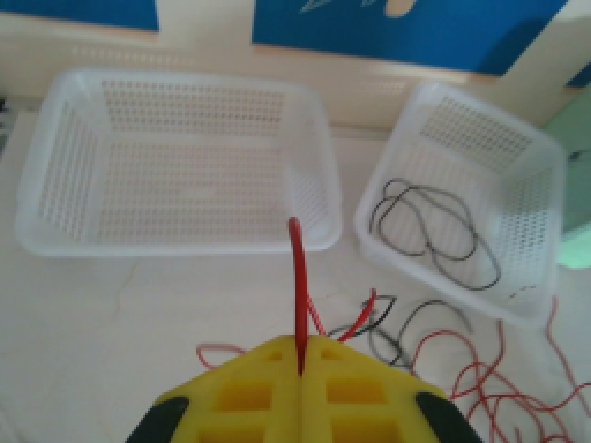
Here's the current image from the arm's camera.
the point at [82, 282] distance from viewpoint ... 446 mm
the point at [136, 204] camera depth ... 498 mm
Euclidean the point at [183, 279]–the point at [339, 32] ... 402 mm
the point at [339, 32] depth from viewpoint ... 510 mm
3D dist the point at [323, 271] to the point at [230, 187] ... 185 mm
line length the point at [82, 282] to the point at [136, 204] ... 120 mm
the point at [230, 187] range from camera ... 540 mm
